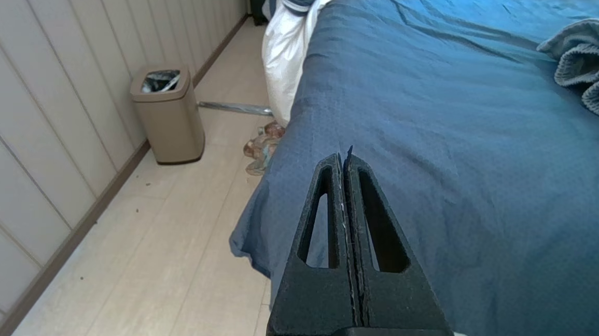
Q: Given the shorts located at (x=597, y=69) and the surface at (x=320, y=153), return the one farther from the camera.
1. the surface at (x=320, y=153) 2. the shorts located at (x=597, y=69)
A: 2
